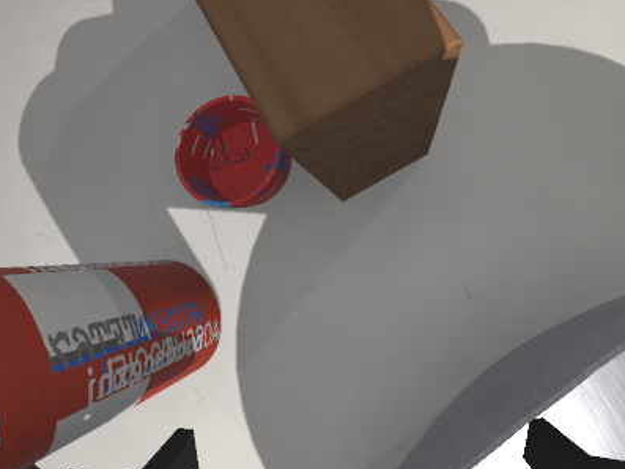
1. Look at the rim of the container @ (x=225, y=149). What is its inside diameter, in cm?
4.0 cm
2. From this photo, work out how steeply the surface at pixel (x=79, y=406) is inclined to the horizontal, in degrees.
90°
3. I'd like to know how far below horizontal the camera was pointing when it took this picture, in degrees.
79°
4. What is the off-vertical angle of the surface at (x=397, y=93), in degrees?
0°
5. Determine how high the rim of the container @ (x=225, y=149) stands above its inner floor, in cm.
2.3 cm
